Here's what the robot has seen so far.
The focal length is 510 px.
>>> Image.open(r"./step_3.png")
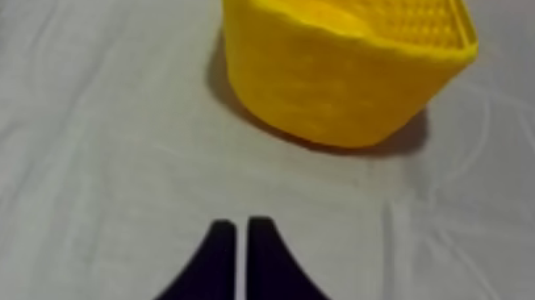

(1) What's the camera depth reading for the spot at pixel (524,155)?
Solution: 17 in
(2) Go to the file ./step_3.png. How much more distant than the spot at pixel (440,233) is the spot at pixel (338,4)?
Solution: 5 in
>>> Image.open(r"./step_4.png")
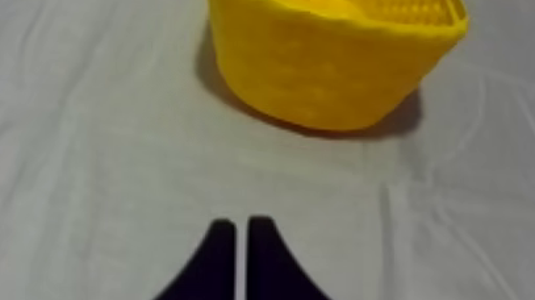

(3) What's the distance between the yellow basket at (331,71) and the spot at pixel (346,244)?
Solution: 4 in
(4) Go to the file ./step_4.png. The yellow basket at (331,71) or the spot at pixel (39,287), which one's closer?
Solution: the spot at pixel (39,287)
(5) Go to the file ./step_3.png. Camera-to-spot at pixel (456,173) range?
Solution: 15 in
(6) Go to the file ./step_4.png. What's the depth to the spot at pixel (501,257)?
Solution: 13 in
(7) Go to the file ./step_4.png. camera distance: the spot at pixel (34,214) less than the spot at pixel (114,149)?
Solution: yep
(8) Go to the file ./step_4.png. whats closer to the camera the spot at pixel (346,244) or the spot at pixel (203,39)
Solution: the spot at pixel (346,244)
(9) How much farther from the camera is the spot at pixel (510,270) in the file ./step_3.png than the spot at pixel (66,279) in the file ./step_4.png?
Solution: 3 in
